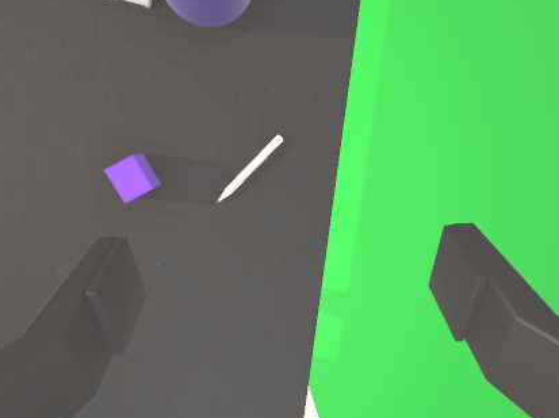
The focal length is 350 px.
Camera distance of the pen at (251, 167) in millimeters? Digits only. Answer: 348
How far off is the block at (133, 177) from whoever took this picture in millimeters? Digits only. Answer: 309
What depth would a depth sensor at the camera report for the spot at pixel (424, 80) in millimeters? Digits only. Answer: 1250
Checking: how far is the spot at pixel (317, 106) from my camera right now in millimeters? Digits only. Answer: 353
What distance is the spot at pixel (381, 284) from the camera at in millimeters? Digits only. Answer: 1373
